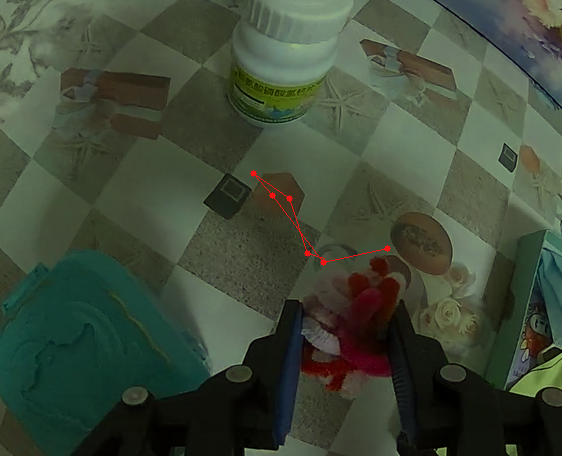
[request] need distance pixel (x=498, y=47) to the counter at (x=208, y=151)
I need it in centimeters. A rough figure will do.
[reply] 34 centimeters
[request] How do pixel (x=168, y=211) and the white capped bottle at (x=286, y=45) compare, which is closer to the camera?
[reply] the white capped bottle at (x=286, y=45)
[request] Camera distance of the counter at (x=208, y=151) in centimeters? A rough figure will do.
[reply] 21 centimeters
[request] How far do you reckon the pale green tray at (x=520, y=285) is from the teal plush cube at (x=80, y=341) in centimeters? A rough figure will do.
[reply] 27 centimeters
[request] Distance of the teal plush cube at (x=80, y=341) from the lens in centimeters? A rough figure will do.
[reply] 10 centimeters
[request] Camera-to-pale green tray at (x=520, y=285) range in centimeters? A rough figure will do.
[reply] 21 centimeters
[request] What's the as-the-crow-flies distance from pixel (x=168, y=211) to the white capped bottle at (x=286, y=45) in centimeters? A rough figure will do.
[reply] 12 centimeters
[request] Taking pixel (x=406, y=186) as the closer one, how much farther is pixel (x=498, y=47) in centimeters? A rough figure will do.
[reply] 6 centimeters
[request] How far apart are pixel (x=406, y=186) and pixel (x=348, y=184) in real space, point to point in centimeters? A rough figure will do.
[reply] 4 centimeters
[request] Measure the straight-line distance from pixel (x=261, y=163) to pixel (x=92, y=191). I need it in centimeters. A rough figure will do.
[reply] 11 centimeters
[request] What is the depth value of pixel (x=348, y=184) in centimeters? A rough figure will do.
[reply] 22 centimeters
